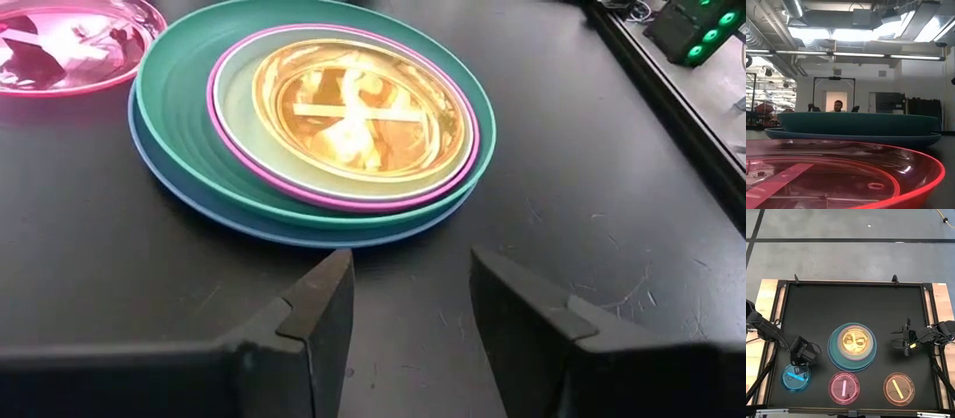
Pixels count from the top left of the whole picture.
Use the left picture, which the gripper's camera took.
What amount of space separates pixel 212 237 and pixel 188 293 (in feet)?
0.118

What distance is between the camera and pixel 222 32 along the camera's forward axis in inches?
11.44

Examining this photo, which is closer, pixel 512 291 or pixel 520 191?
pixel 512 291

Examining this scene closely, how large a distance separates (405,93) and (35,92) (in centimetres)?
24.9

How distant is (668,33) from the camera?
2.894 m

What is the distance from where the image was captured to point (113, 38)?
301mm

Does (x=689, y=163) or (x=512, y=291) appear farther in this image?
(x=689, y=163)

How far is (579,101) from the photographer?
410 millimetres

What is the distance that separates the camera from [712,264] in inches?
11.68

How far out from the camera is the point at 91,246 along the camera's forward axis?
204 millimetres

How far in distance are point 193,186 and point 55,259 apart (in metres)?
0.080

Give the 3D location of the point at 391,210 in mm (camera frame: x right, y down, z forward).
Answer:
(11, 0, 217)

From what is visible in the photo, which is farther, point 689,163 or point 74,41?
point 689,163

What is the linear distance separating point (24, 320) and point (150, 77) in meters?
0.151

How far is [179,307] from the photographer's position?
0.193m

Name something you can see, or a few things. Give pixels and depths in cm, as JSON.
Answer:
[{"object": "translucent orange dish", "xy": [349, 107], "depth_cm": 27.6}]

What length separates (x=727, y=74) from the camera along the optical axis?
2870mm

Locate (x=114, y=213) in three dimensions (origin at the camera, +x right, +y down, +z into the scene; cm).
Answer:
(-14.9, 0.2, 21.9)
